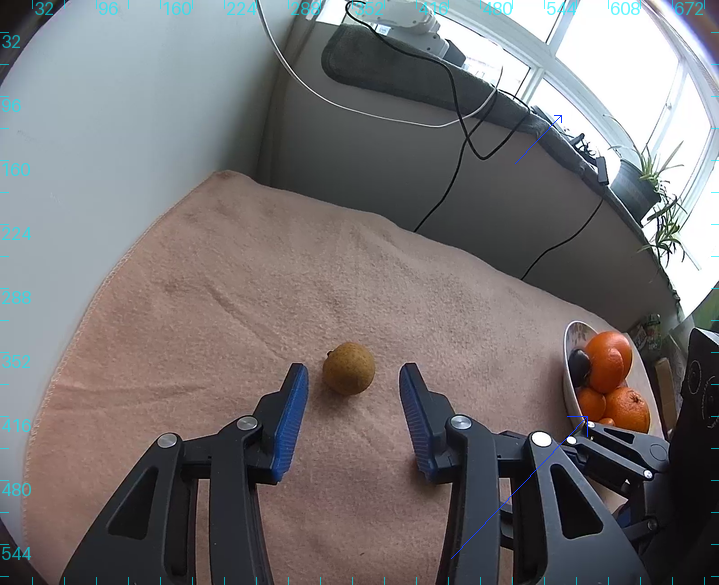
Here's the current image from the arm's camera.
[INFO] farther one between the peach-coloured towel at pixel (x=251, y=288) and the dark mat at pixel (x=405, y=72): the dark mat
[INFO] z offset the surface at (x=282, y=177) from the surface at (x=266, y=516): 29.3 centimetres
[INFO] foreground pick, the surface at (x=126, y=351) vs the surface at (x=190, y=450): the surface at (x=190, y=450)
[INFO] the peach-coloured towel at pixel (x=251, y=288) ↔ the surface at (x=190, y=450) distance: 11.7 centimetres
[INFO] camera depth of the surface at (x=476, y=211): 38.3 centimetres
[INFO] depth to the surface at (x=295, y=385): 9.8 centimetres
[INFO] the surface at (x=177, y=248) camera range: 16.2 centimetres
